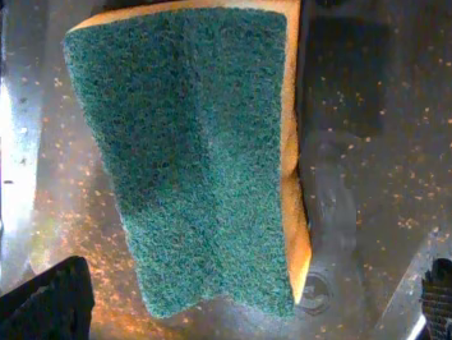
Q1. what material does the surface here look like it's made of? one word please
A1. metal

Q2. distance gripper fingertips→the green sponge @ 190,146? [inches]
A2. 1.5 inches

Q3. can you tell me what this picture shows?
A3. a sponge with a green scouring side facing up lies on a shiny, speckled surface, with dark gripper fingers at the lower corners.

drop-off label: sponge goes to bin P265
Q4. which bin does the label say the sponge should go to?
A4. it should go to bin P265.

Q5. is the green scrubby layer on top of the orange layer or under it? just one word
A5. top

